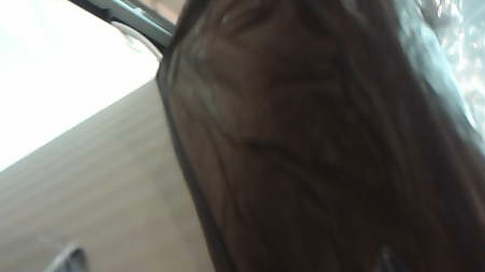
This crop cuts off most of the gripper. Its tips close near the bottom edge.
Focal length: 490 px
1. Is the gripper more to the left than the black garbage bag at column 329, row 150 is?
(a) Yes (b) No
(a) Yes
2. What distance separates the black garbage bag at column 329, row 150 from the camera?
(a) 14 centimetres (b) 1 centimetre (c) 3 centimetres (d) 6 centimetres
(a) 14 centimetres
